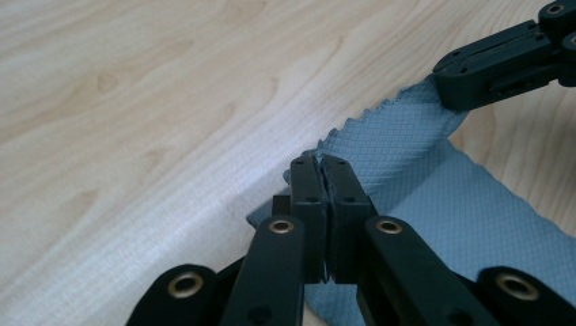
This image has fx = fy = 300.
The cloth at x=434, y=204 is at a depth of 14.4 cm.
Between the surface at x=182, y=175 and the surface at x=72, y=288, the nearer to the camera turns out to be the surface at x=72, y=288.
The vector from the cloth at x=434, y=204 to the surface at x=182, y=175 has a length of 12.5 cm.
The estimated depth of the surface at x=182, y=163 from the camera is 15.1 cm.
